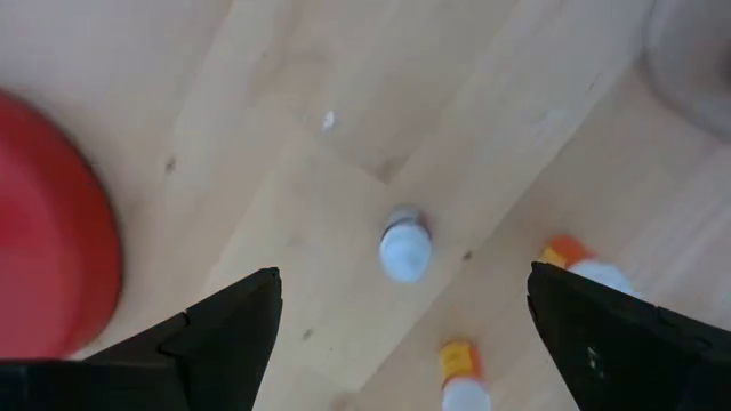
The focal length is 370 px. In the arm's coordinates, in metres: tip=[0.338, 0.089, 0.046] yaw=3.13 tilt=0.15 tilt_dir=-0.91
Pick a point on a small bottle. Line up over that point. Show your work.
Small bottle: pixel (404, 247)
Spot straight below the gripper: (403, 255)
Offset right in the picture ≈ 0.001 m
Offset up in the picture ≈ 0.002 m
Picture right, in the arm's axes = (cos(yaw), sin(yaw)) = (cos(3.13), sin(3.13)) = (-1.000, 0.012)
Picture up, in the arm's axes = (-sin(yaw), cos(yaw)) = (-0.012, -1.000)
Move = offset right · picture right + offset up · picture up = 0.001 · (-1.000, 0.012) + 0.002 · (-0.012, -1.000) = (-0.001, -0.002) m
New position = tip + move = (0.338, 0.089) + (-0.001, -0.002) = (0.337, 0.087) m
Length of the move = √((-0.001)² + (-0.002)²) = 0.002 m
Lined up to begin with (within 0.02 m)? 0.002 < 0.02, so yes
